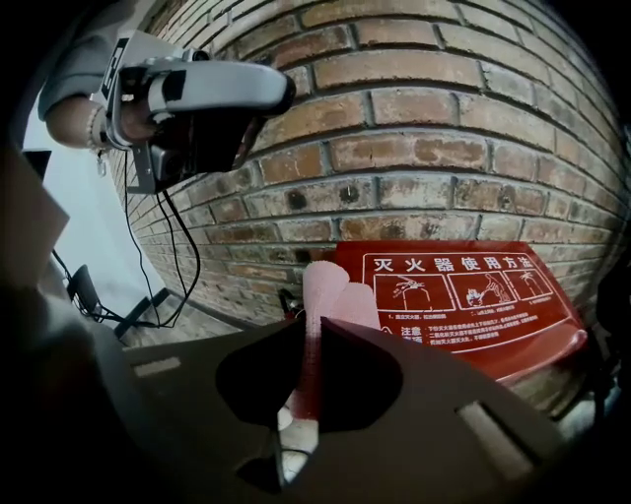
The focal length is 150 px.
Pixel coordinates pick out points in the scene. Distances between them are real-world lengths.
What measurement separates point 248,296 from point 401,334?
1.679 ft

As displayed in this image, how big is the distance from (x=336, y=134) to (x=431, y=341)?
0.261 m

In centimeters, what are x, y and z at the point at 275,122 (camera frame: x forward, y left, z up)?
(18.7, 6.2, 19.3)

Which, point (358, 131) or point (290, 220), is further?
point (290, 220)

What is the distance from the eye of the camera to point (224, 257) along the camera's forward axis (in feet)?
1.353

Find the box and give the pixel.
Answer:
(463, 296)

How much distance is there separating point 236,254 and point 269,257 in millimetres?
116

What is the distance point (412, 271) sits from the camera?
15.9 cm

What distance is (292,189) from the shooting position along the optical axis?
24.2 cm

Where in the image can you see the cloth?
(325, 290)

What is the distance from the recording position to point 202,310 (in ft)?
2.774

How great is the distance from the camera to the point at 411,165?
0.171 metres

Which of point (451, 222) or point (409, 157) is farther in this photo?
point (451, 222)

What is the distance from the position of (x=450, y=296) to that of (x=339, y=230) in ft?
0.617

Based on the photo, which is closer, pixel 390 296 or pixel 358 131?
pixel 390 296

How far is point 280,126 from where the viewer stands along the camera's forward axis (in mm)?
189

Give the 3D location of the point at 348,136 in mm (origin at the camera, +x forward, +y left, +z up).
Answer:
(175, -45, 153)

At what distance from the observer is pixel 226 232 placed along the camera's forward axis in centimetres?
35.0

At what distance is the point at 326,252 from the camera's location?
291mm
